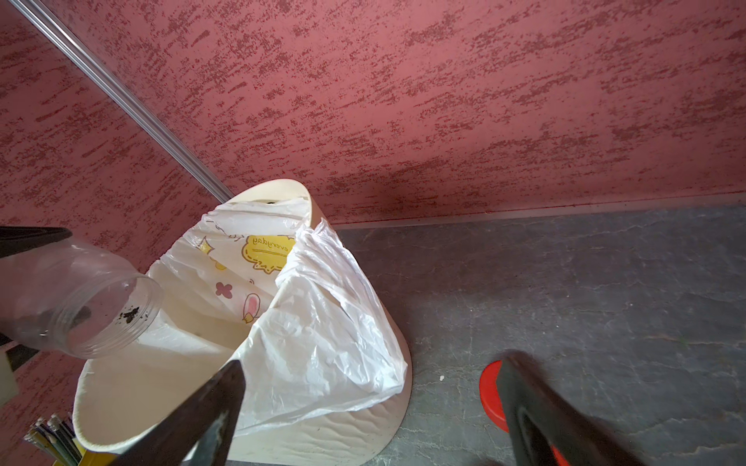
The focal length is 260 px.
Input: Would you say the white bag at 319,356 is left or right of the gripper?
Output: left
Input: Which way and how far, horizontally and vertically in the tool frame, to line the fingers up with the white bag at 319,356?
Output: 3.8cm left, 8.1cm down
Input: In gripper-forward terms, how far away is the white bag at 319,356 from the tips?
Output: 7.3cm
